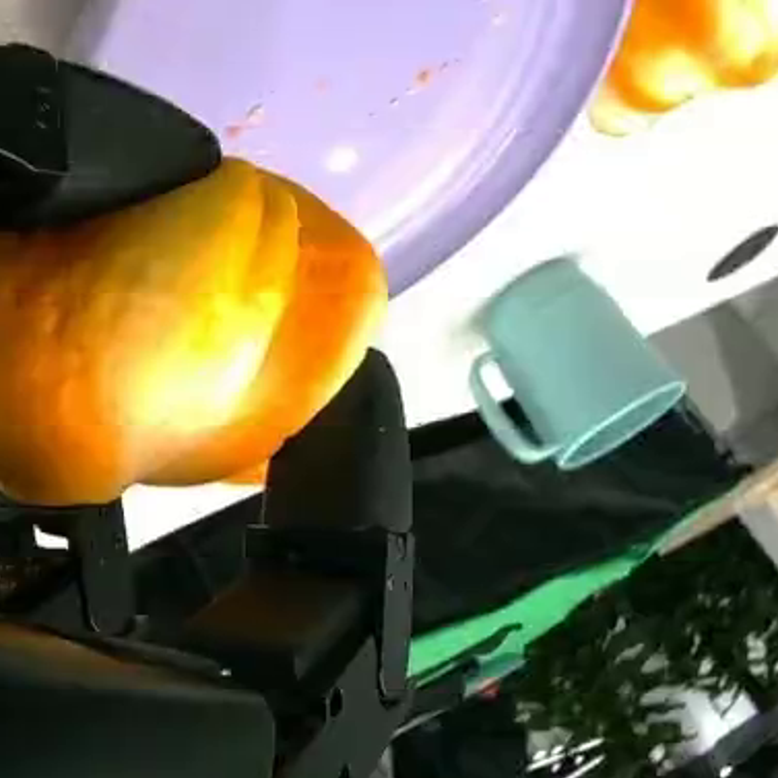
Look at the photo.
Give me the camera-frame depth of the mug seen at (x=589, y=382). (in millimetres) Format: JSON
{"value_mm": 418}

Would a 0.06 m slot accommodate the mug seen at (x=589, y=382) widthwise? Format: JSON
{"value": false}

